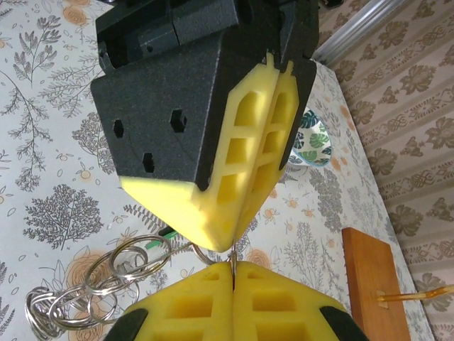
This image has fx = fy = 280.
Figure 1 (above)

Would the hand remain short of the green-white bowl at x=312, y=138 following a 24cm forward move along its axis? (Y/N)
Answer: Y
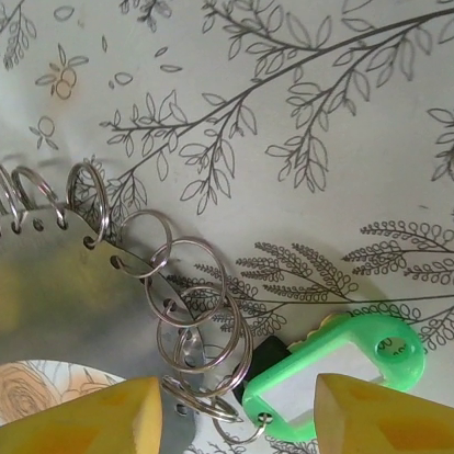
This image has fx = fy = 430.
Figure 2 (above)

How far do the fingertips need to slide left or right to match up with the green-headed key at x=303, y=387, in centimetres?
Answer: 1.6cm to the right, approximately.
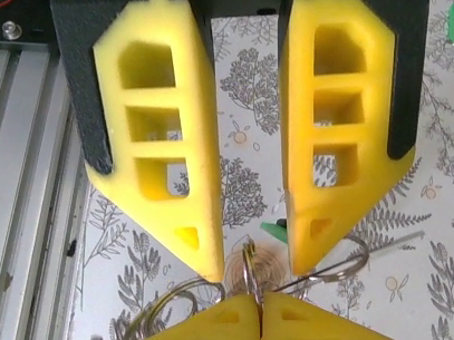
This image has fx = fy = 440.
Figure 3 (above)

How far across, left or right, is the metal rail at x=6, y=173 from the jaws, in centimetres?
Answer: Roughly 16.8cm to the left for the metal rail at x=6, y=173.
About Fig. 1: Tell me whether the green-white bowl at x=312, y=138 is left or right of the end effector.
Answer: The green-white bowl at x=312, y=138? right.
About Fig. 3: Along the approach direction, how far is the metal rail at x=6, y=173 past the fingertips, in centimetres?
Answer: About 19.2cm along the axis.
